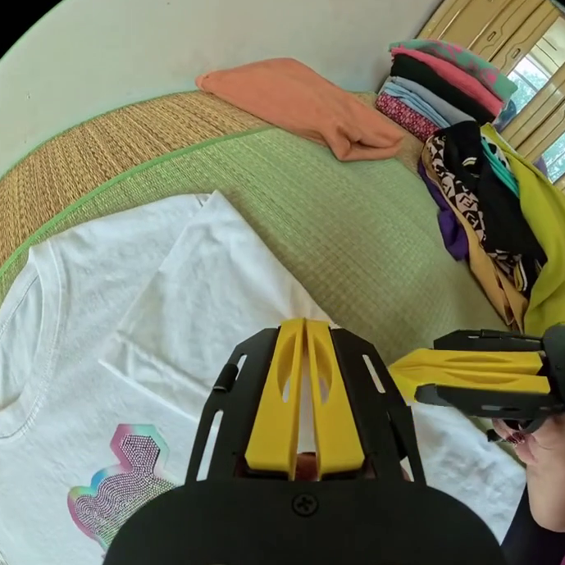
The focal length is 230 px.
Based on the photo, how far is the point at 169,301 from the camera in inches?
7.12

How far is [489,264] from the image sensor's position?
11.92 inches

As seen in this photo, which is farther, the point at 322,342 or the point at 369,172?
the point at 369,172

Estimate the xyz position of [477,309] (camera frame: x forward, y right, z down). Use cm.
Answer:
(28.2, 30.7, 2.8)

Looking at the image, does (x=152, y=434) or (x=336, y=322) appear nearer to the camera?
(x=152, y=434)

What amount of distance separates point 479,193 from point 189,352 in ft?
1.74

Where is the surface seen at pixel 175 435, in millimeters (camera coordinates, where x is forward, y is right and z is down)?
(131, -80, 104)

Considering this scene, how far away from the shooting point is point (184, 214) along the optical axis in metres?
0.22

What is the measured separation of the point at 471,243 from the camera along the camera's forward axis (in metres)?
0.31

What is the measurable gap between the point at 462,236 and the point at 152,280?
45.2 centimetres

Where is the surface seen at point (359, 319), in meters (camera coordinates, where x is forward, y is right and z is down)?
(0.216, 0.075, 0.035)

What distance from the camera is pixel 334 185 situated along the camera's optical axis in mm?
322

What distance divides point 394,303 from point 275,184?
0.21m

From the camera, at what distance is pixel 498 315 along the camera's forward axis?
0.29 meters

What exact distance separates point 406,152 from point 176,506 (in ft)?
2.40

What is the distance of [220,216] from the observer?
0.23 m

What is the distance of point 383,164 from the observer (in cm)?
42.3

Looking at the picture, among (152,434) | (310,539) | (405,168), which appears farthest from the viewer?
(405,168)

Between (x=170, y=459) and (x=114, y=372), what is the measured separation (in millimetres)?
77

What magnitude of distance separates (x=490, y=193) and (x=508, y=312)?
0.23 metres

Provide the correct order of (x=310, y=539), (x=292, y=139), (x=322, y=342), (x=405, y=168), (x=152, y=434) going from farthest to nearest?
(x=405, y=168)
(x=292, y=139)
(x=152, y=434)
(x=322, y=342)
(x=310, y=539)

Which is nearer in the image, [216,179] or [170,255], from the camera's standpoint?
[170,255]

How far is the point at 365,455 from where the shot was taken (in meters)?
0.05
